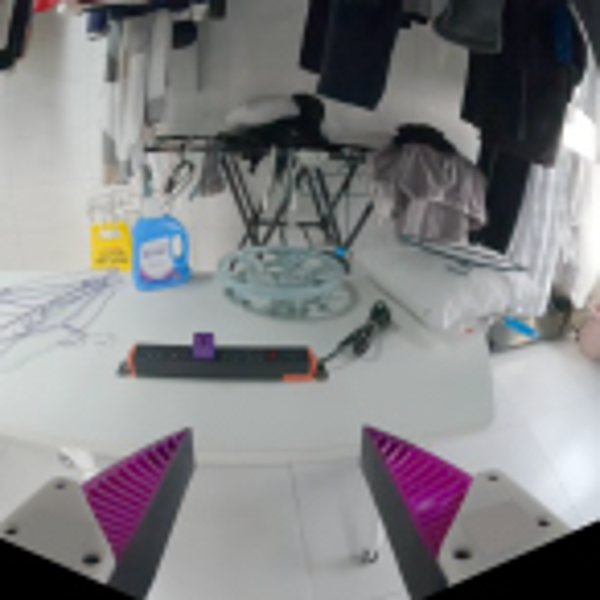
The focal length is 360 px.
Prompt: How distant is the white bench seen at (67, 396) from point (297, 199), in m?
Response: 1.692 metres

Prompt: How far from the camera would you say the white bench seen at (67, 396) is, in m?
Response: 0.502 metres

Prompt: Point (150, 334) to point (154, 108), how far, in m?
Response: 0.882 metres

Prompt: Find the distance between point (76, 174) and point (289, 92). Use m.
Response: 1.274 metres

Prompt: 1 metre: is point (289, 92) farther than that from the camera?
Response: yep

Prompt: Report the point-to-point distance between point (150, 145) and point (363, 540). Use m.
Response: 1.663 metres

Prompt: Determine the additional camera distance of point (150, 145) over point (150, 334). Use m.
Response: 0.517 metres

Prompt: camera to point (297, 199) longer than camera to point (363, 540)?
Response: yep

